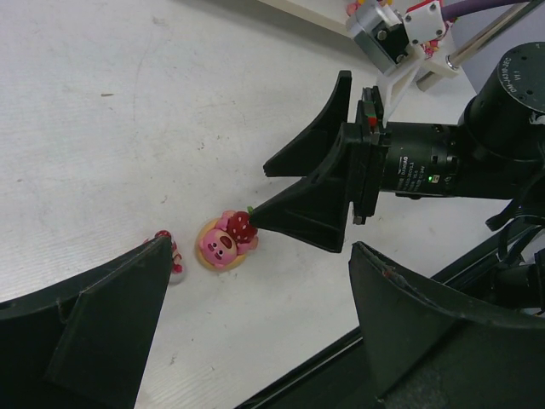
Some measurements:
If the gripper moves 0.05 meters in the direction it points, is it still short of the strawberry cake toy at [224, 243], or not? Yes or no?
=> Yes.
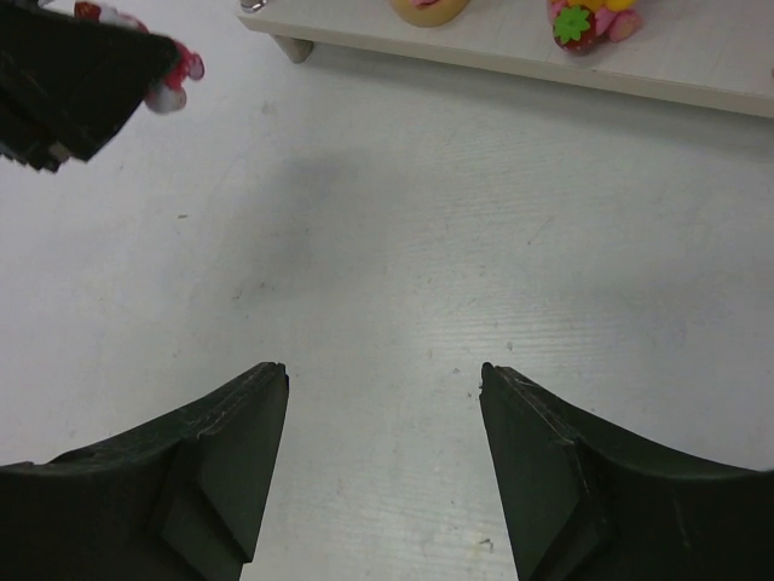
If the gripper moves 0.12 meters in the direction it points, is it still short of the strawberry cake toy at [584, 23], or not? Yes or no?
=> Yes.
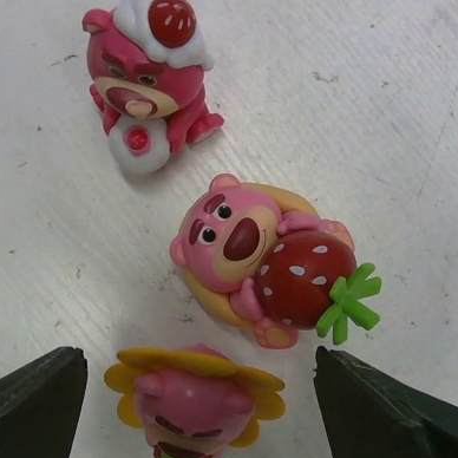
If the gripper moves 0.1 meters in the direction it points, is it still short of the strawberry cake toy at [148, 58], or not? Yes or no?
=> No.
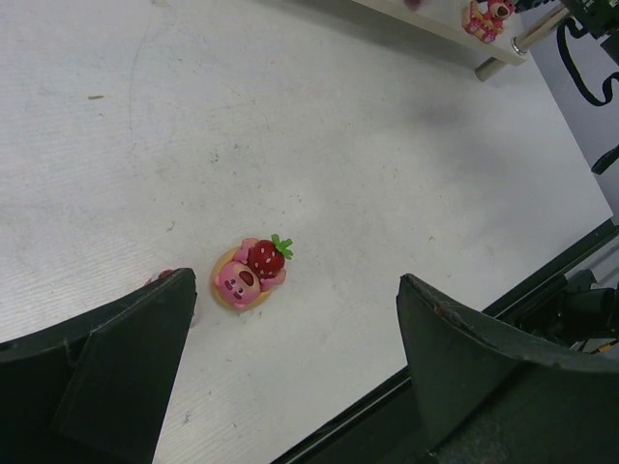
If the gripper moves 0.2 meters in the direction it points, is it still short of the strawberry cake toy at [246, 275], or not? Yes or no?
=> No.
